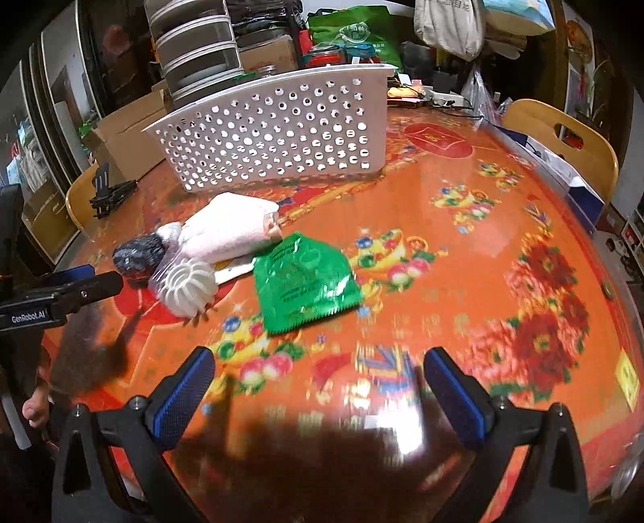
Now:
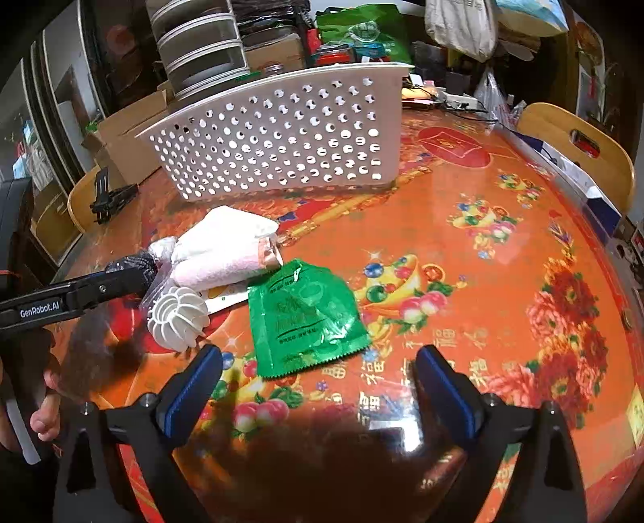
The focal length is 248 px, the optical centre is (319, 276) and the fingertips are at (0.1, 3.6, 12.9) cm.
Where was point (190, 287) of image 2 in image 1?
[201, 258]
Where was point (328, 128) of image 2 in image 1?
[321, 123]
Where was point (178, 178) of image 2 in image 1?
[182, 170]
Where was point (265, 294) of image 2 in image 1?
[269, 262]
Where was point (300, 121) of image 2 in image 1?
[296, 117]
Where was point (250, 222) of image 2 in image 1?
[253, 203]
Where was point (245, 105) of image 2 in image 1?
[247, 102]
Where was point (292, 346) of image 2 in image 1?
[294, 303]
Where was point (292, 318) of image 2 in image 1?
[294, 280]
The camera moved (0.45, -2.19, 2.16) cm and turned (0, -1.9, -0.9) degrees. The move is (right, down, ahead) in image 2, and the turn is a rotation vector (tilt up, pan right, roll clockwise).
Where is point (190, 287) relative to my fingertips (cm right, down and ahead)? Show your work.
Match in image 1: (201, 258)
Lens distortion: too large to triangulate
Estimated depth ~ 15.2 cm
Right of the camera ~ -8.7 cm
Down from the camera ~ 0.8 cm
From the fingertips = (right, down, depth) - fingertips = (-8.7, 0.8, 15.2) - (0.1, 3.6, 12.9) = (-8.8, -2.8, 2.3) cm
Between the fingers? no
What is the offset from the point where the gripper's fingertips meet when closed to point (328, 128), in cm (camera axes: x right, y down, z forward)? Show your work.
Match in image 1: (321, 123)
Lens distortion: too large to triangulate
Estimated depth ~ 17.8 cm
Right of the camera ~ 0.8 cm
Down from the camera ~ -12.2 cm
From the fingertips = (right, down, depth) - fingertips = (0.8, -12.2, 17.8) - (0.1, 3.6, 12.9) = (0.7, -15.8, 4.9) cm
Between the fingers? no
